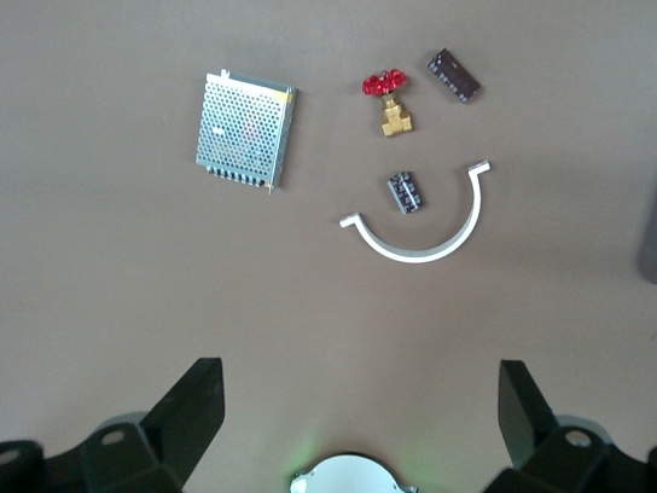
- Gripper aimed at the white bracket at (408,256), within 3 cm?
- No.
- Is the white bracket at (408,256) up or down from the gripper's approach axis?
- Down.
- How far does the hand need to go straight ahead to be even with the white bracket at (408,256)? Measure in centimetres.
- ~43.6 cm.
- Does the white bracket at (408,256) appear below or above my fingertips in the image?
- Above.
